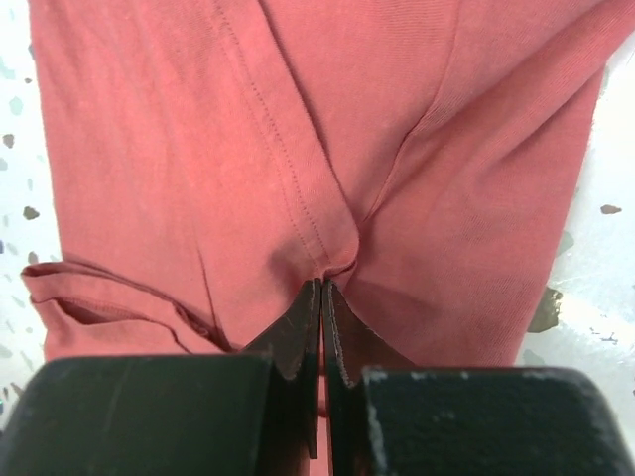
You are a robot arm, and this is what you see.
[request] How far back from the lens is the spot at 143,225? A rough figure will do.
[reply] roughly 0.19 m
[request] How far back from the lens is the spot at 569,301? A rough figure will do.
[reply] roughly 0.13 m
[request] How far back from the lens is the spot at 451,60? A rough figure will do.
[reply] roughly 0.11 m
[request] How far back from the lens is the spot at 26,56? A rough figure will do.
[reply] roughly 0.21 m
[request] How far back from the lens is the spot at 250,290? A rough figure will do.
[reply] roughly 0.16 m
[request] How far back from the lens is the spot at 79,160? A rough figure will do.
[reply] roughly 0.20 m
